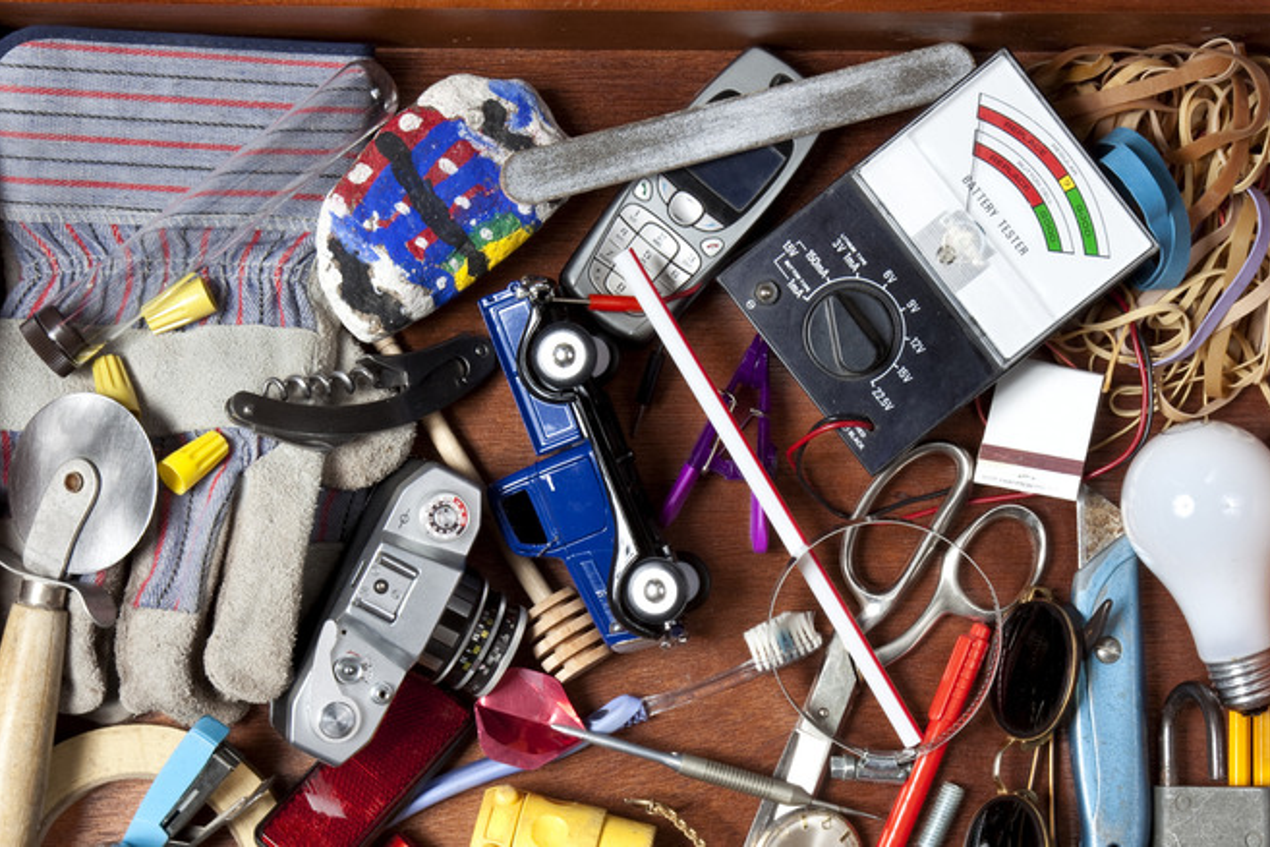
length (the purple plastic object at (718, 459)) - 8 centimeters
true width of the purple plastic object at (718, 459) - 3 centimeters
real distance the sunglasses lens at (1035, 670) to the film camera at (401, 613) - 23 centimeters
